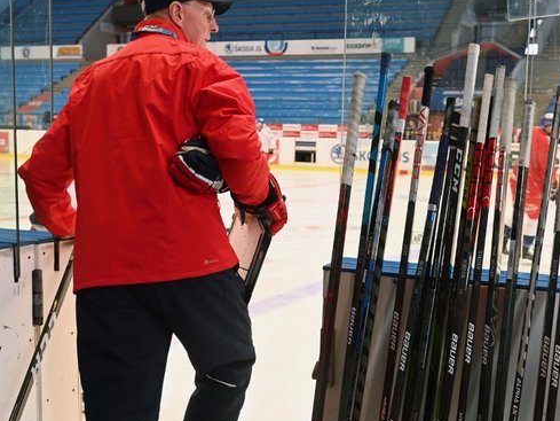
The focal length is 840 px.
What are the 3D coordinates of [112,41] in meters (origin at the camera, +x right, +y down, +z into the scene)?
(-3.78, -3.85, 20.47)

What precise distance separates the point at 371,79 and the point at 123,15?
1965 centimetres

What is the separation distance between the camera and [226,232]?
1.65m

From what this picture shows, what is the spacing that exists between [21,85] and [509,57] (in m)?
1.18

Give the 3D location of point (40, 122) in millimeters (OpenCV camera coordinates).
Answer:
(-668, -246, 2531)

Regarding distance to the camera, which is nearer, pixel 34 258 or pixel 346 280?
pixel 346 280

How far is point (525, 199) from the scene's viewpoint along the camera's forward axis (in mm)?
1496

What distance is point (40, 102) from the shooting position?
2.48 m

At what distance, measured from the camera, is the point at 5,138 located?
2186 mm

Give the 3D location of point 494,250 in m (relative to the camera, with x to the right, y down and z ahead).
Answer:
(0.37, 0.07, 1.41)

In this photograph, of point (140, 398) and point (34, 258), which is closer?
point (140, 398)

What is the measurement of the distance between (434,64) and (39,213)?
838 millimetres

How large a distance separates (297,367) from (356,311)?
77.6 inches

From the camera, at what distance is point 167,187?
154 cm

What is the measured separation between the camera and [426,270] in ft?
4.78

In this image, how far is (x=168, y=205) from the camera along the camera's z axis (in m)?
1.55

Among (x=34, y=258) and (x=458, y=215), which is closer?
(x=458, y=215)

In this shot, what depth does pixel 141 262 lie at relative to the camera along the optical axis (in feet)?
5.12

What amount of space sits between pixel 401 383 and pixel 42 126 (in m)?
1.47

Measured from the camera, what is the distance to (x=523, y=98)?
1616 millimetres

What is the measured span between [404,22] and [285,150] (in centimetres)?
1056
